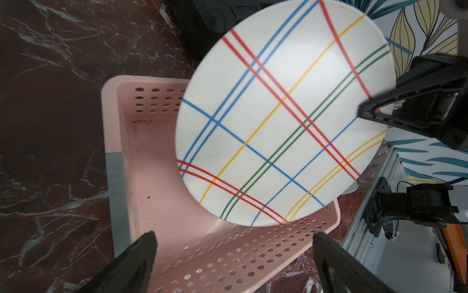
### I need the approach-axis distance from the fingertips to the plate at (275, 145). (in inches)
3.9 in

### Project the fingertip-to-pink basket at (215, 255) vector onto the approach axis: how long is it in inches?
2.9 in

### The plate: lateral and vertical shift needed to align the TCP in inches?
1.8 in right, 0.2 in up

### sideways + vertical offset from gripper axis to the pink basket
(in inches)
1.0 in left, 5.4 in down

